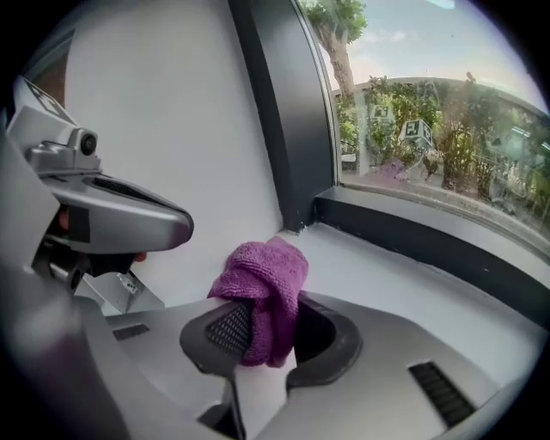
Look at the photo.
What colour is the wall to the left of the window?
White
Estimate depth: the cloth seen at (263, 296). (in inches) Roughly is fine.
3 inches.
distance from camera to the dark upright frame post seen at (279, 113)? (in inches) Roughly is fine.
5 inches.
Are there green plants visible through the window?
Yes
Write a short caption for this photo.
A gripper holds a purple cloth beside a window with plants outside.
